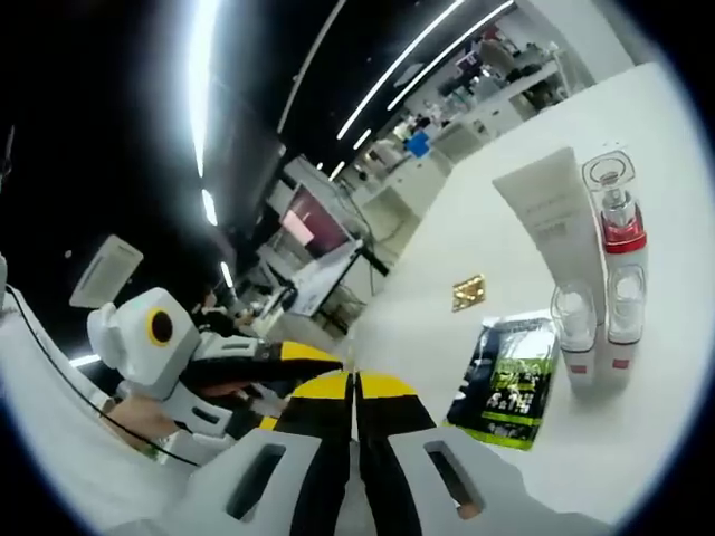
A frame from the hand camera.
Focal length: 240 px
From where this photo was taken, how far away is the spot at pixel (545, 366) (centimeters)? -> roughly 16.4 cm
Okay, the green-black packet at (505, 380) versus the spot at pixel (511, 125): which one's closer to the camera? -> the green-black packet at (505, 380)
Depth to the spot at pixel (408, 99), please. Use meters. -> roughly 3.898 m
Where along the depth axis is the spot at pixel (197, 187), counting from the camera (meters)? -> roughly 2.450 m
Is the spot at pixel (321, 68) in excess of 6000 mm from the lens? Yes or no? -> no
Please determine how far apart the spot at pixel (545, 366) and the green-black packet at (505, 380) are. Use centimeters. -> roughly 4.9 cm
